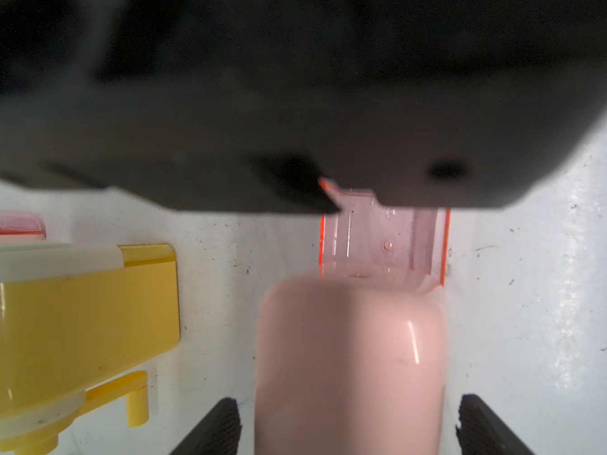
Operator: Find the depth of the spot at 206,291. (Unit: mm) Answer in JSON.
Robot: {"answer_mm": 182}
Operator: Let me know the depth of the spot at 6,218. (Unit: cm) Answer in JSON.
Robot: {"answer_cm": 22.3}
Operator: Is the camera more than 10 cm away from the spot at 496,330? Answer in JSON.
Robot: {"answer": true}
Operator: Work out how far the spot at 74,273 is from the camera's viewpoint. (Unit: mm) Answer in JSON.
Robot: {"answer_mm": 143}
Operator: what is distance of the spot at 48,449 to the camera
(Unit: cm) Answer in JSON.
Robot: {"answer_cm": 13.9}
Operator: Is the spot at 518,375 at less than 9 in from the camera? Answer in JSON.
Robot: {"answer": true}
